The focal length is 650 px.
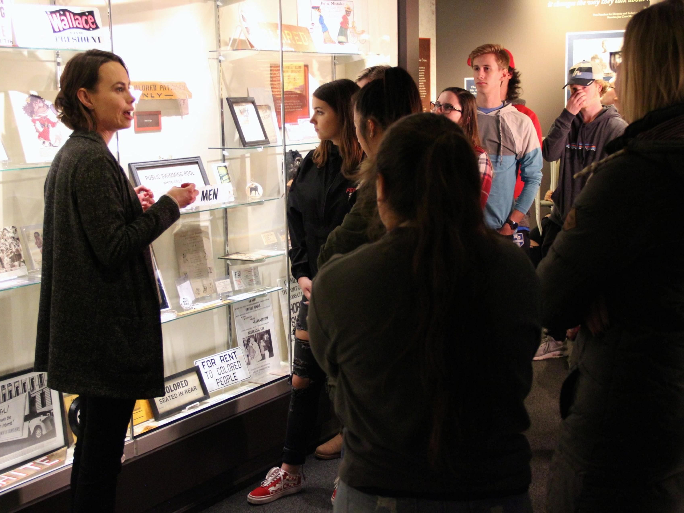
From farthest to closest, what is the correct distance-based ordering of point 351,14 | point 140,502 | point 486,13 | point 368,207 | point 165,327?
point 486,13 → point 351,14 → point 165,327 → point 140,502 → point 368,207

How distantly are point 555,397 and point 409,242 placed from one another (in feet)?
10.9

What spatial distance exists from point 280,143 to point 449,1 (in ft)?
9.75

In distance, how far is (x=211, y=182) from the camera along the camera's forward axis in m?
3.17

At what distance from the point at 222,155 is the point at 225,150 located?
30 mm

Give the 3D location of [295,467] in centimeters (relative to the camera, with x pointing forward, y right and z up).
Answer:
(291, -21, -94)

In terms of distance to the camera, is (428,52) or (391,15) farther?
(428,52)

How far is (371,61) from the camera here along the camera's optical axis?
376cm

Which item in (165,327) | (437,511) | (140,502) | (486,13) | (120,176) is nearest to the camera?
(437,511)

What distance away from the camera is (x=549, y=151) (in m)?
4.13

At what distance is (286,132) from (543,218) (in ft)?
4.50

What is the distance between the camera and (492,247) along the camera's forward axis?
3.62ft

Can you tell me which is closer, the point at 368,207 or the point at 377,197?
the point at 377,197

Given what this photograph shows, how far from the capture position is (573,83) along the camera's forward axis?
394 cm

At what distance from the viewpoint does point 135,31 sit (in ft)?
9.21

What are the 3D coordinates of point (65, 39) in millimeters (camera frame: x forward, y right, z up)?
(2385, -1015, 795)

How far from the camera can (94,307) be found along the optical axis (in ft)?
6.35

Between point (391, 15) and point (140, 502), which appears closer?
point (140, 502)

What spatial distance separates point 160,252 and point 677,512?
2.28m

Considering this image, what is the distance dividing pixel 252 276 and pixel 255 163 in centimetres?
58

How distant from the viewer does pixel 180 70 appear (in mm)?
3028

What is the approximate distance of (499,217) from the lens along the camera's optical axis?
3455 millimetres

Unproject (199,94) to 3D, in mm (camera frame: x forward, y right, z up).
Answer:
(3137, -684, 781)
